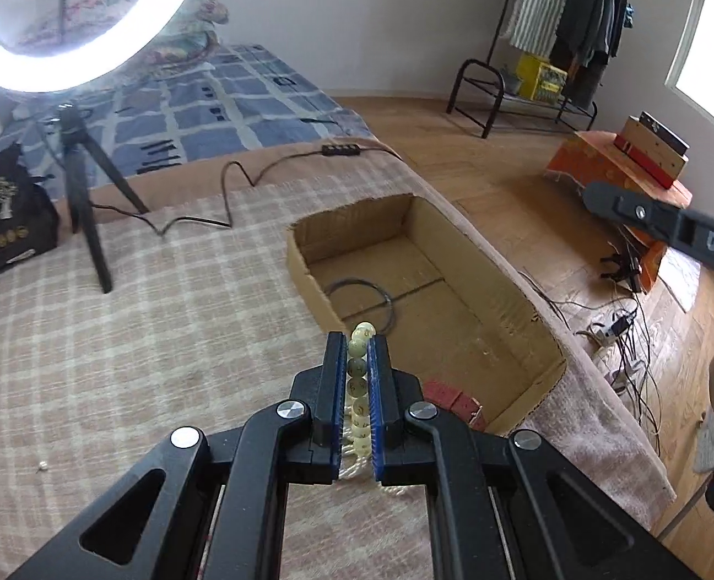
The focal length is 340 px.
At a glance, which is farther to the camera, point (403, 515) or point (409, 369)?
point (409, 369)

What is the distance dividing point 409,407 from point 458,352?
266 mm

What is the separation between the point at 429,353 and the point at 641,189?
56.59 inches

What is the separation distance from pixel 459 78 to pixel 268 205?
1.714 m

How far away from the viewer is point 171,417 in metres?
0.239

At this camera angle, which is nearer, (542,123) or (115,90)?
(115,90)

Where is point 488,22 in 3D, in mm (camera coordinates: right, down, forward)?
(865, -1684, 1554)

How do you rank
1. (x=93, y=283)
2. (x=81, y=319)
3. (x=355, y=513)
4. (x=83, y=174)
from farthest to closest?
(x=93, y=283) > (x=81, y=319) > (x=83, y=174) > (x=355, y=513)

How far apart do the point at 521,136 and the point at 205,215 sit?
2.069 m

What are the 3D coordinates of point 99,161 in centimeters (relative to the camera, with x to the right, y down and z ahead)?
(-28.5, -13.4, 27.5)

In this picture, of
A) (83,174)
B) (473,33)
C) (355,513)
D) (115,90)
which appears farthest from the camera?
(473,33)

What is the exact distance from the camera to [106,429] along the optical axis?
21.4 cm

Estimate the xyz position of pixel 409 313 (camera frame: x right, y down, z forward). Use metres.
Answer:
(0.054, 0.025, 0.348)

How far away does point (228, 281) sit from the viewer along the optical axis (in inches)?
13.41

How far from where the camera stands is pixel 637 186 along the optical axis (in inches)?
41.30

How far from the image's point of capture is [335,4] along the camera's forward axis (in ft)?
3.864

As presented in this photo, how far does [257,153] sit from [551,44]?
209.9 cm

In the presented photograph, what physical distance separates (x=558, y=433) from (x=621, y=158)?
1595 mm

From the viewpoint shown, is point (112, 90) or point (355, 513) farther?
point (112, 90)

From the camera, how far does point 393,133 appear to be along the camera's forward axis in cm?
141.4

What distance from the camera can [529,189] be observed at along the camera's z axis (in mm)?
1337

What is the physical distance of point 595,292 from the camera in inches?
38.22

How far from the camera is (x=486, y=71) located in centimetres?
163.9
